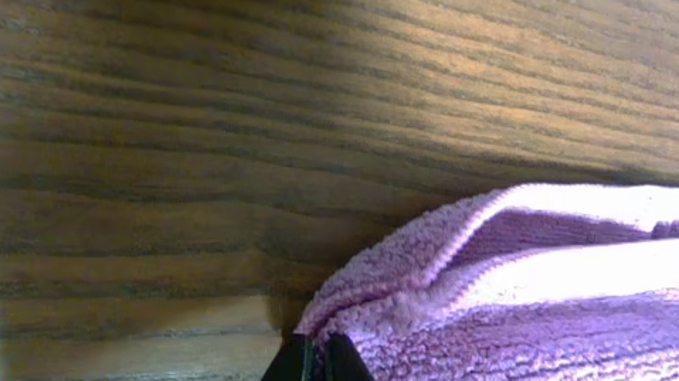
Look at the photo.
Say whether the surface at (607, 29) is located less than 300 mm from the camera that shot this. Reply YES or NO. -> YES.
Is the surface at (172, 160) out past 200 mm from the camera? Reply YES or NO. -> NO.
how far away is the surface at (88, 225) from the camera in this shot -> ~94 mm.
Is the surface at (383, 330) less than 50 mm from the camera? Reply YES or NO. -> NO.
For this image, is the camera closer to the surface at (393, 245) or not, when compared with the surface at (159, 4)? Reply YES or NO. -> NO.
